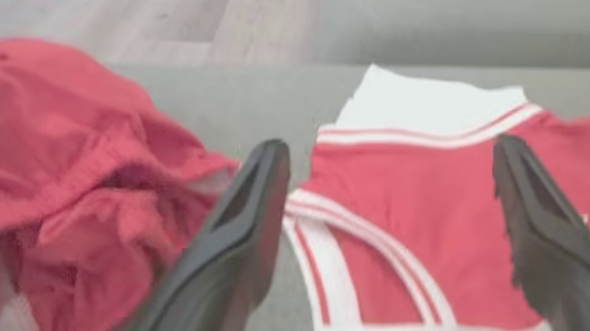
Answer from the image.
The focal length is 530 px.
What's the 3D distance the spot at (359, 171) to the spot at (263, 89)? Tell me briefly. The distance from the spot at (359, 171) to the spot at (263, 89) is 5.3 in.
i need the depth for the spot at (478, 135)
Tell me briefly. The spot at (478, 135) is at a depth of 13.7 in.
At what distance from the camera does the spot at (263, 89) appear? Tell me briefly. The depth of the spot at (263, 89) is 16.7 in.
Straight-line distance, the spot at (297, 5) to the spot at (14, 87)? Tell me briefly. Between the spot at (297, 5) and the spot at (14, 87), the distance is 52.3 in.
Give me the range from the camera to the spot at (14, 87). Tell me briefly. From the viewpoint of this photo, the spot at (14, 87) is 10.3 in away.
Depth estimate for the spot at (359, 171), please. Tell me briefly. From the lens, the spot at (359, 171) is about 12.7 in away.
